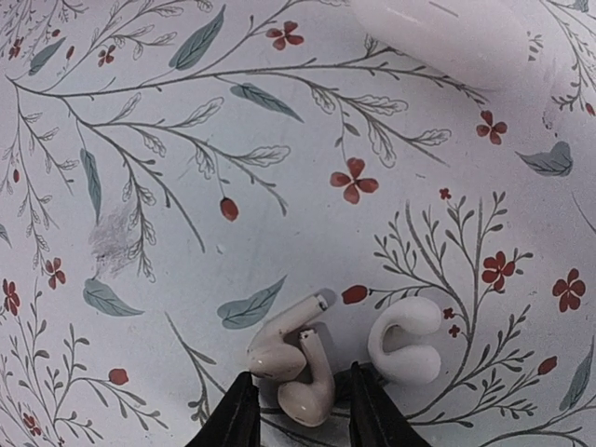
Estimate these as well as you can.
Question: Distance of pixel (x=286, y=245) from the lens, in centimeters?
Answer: 10.1 centimeters

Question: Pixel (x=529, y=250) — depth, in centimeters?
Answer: 9.1 centimeters

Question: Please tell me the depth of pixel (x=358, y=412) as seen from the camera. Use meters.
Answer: 0.082 meters

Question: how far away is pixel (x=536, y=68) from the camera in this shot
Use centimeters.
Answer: 9.4 centimeters

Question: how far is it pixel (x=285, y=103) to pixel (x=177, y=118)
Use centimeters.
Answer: 4.1 centimeters

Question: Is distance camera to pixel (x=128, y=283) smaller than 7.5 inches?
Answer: Yes

